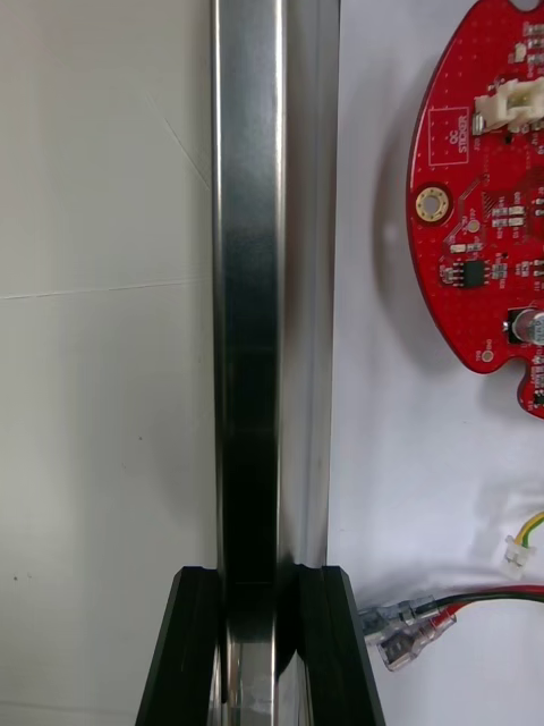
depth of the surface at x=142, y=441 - 10.9 cm
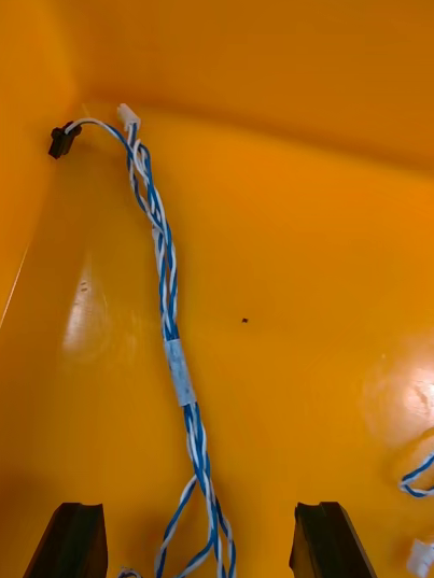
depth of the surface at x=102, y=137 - 14.7 cm
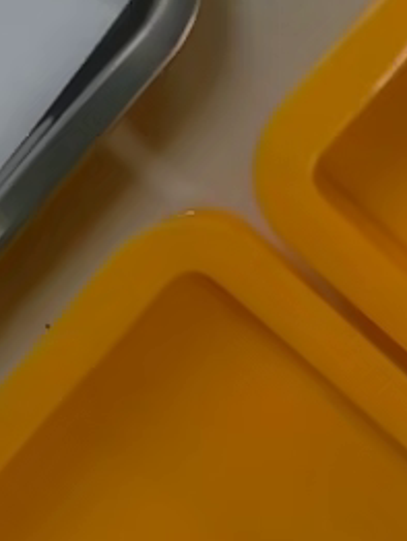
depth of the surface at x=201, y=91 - 27.2 cm
